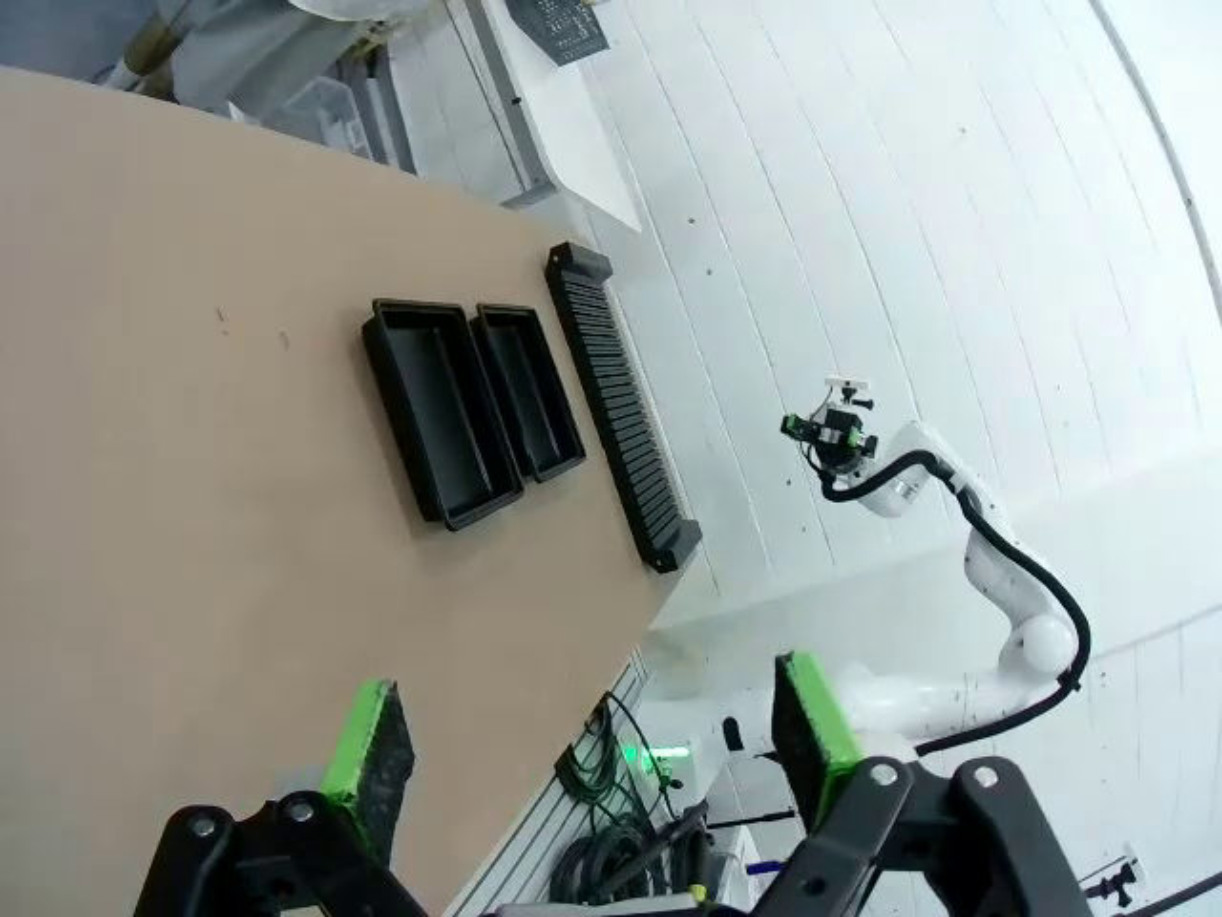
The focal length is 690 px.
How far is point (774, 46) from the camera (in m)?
1.83
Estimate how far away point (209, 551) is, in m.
0.33
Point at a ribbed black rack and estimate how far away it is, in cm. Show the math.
Location: (579, 272)
Edge pixels: (567, 242), (678, 566)
Size in pixels = √((678 − 567)² + (566 − 242)²) = 342 px
True size ≈ 46.8 cm
Distance = focal length × true size ÷ size in pixels = 690 × 46.8 ÷ 342 = 94.4 cm
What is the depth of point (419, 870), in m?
0.39
